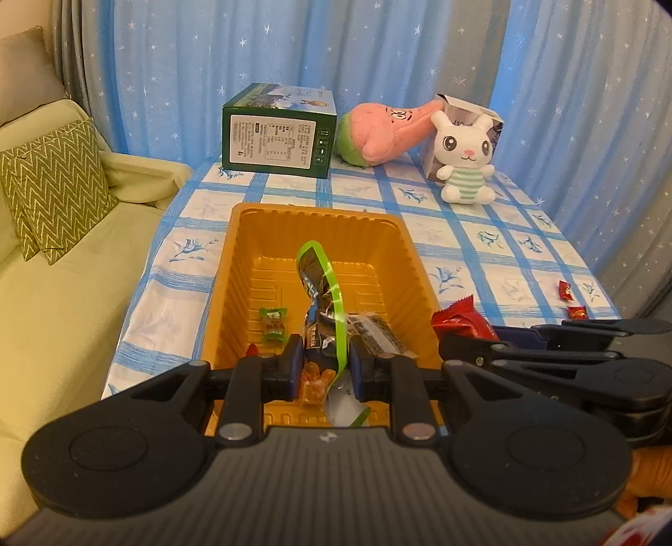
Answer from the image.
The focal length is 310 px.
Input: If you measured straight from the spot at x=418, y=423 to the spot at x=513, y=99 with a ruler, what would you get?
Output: About 0.963 m.
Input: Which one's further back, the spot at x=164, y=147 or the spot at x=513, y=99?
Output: The spot at x=164, y=147.
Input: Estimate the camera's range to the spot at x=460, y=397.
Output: About 0.074 m.
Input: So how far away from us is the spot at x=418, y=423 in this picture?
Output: About 0.062 m.
